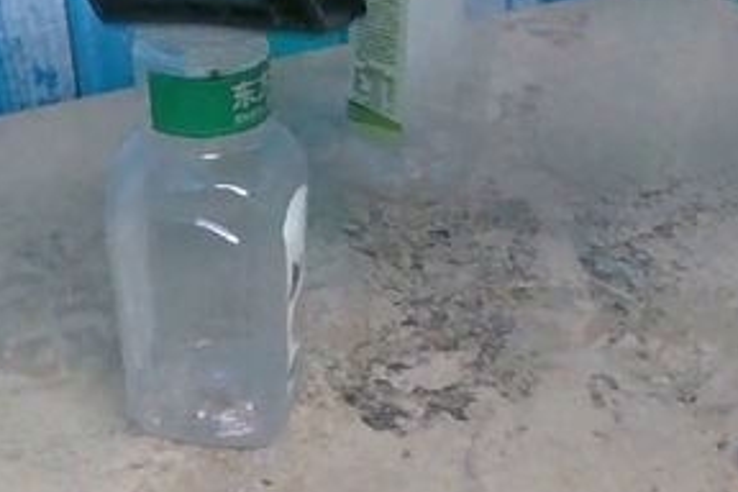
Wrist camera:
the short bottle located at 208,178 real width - 0.061m
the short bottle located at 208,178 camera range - 0.294m
